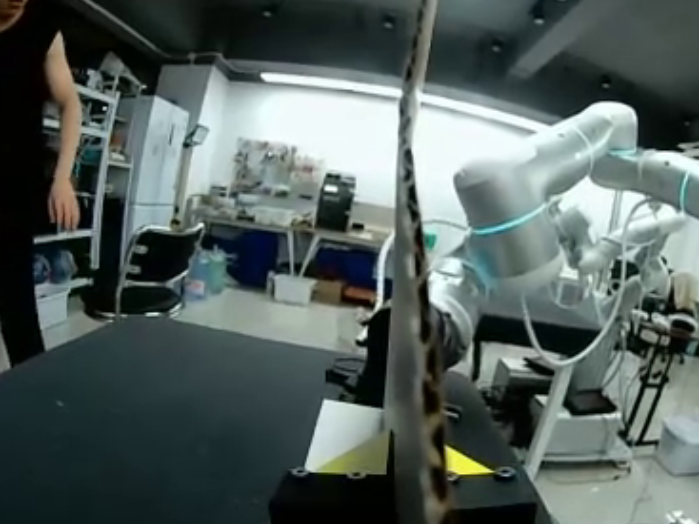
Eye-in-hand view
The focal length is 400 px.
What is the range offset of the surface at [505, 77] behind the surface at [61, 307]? 161.5 cm.
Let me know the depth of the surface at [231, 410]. 45.1 cm.
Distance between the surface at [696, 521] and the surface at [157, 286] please 238.1 cm.
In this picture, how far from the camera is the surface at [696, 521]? 98.8 cm.
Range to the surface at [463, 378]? 65.9 cm.
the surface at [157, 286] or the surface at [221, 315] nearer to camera The surface at [157, 286].
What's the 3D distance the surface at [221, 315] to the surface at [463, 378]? 301.0 cm.
